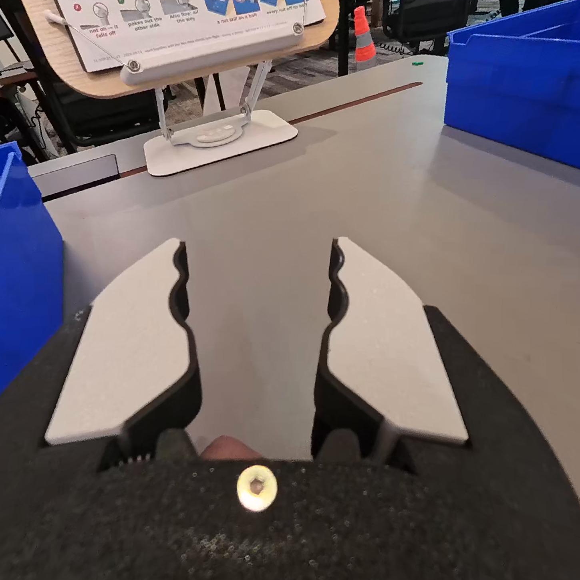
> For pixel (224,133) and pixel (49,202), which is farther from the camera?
pixel (224,133)
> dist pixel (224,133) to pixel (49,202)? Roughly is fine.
26cm
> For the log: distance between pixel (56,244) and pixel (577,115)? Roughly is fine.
50cm
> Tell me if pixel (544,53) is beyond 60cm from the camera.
no
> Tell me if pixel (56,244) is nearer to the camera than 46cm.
yes
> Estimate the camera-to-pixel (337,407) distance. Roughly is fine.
7cm
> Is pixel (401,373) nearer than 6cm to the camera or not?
no
